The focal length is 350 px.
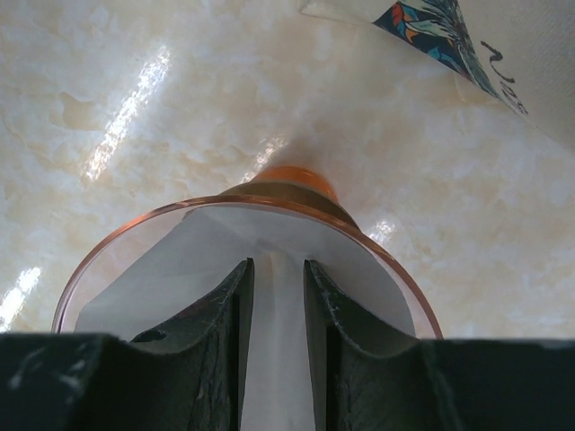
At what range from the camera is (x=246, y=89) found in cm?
28.5

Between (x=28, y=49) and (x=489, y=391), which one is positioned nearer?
(x=489, y=391)

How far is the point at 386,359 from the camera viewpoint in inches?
1.67

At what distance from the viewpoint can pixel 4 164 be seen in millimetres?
314

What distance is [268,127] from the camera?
0.291 metres

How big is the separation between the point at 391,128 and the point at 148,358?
0.278 meters

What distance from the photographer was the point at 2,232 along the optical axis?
330 millimetres

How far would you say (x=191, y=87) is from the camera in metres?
0.287

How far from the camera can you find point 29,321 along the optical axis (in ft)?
1.152

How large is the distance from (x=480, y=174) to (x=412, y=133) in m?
0.066

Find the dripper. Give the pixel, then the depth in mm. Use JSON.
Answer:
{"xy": [118, 243], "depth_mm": 87}

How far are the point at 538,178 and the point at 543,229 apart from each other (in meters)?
0.045

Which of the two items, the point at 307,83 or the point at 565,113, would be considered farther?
the point at 307,83

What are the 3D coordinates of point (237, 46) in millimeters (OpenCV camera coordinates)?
(-39, -137, 278)

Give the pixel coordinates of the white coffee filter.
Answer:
(181, 270)

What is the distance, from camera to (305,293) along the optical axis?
13.9 centimetres

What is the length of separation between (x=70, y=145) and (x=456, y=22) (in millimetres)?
306

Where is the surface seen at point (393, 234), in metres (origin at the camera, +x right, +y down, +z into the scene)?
(0.092, 0.014, 0.305)
